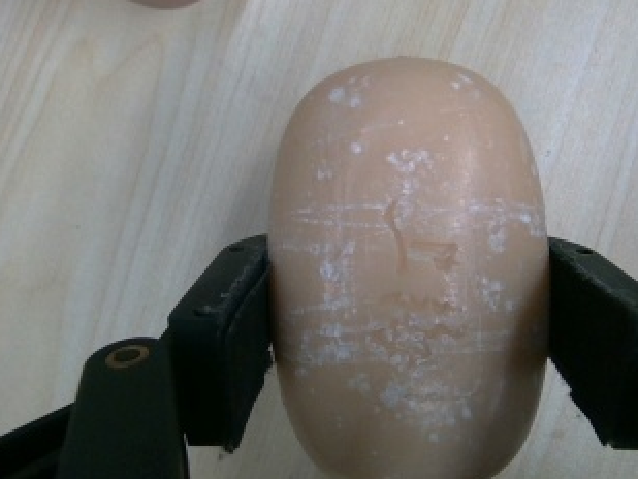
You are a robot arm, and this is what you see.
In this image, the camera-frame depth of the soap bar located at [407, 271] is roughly 7.2 cm.
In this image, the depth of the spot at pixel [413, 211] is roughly 7.3 cm.
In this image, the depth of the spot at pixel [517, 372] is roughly 7.6 cm.
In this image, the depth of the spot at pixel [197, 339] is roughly 6.8 cm.
